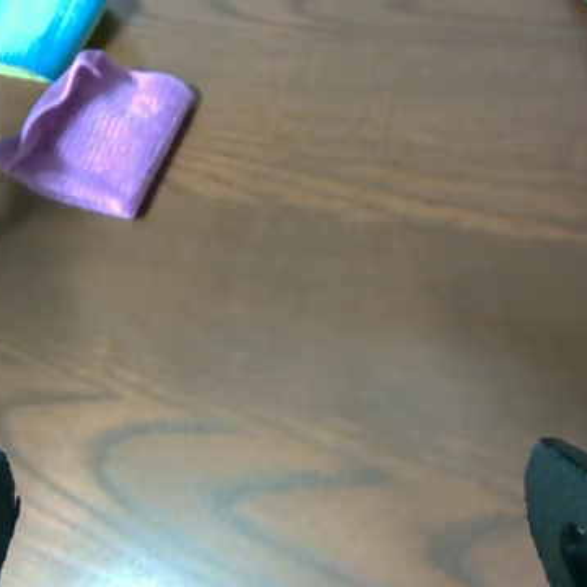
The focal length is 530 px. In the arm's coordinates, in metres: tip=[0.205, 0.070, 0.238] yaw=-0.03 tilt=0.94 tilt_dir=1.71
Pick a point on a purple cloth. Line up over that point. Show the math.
Purple cloth: pixel (90, 147)
Spot straight below the gripper: (354, 547)
Error right in the image ≈ -0.200 m
Error up in the image ≈ 0.314 m
Image right, in the arm's axes = (cos(yaw), sin(yaw)) = (cos(-0.03), sin(-0.03)) = (1.000, -0.030)
Image up, in the arm's axes = (-sin(yaw), cos(yaw)) = (0.030, 1.000)
Move = error right × image right + error up × image up = -0.200 × (1.000, -0.030) + 0.314 × (0.030, 1.000) = (-0.191, 0.320) m
Target = tip + move = (0.205, 0.070) + (-0.191, 0.320) = (0.014, 0.390) m
Length of the move = √((-0.191)² + 0.320²) = 0.373 m
Already lined up (within 0.02 m)? 0.373 ≥ 0.02, so no
